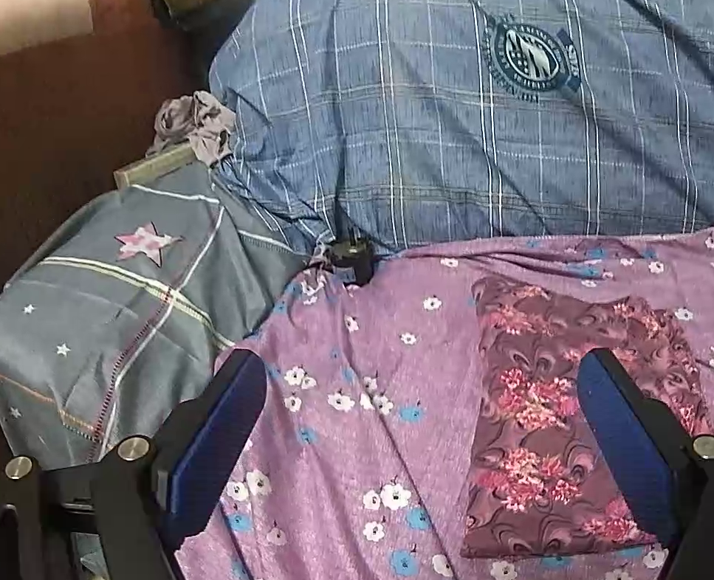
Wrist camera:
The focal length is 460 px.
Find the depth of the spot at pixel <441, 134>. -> 614 millimeters
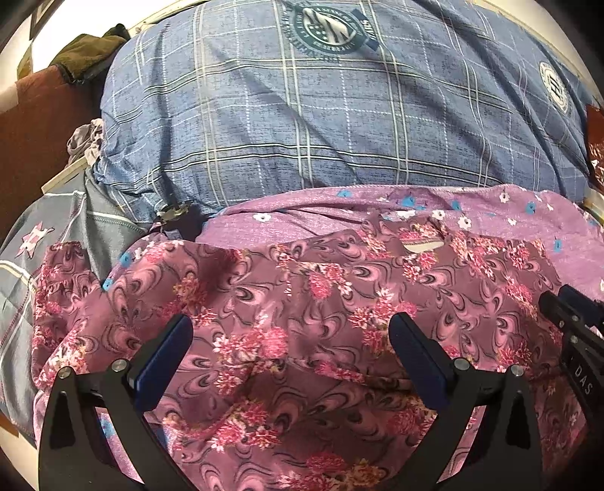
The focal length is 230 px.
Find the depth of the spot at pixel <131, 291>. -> 154 millimeters
